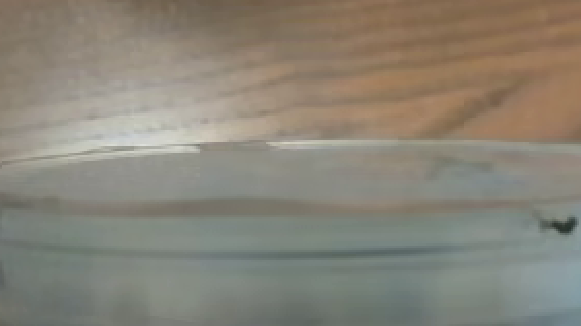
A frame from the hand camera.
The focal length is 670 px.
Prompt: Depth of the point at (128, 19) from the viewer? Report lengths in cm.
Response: about 24 cm

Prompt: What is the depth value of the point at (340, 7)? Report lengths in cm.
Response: about 26 cm

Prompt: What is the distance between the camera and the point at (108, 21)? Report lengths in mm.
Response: about 239 mm

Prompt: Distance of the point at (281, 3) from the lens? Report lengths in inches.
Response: about 10 in

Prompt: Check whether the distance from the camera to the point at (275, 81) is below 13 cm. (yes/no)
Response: no

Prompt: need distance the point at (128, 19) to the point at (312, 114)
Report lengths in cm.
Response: about 8 cm

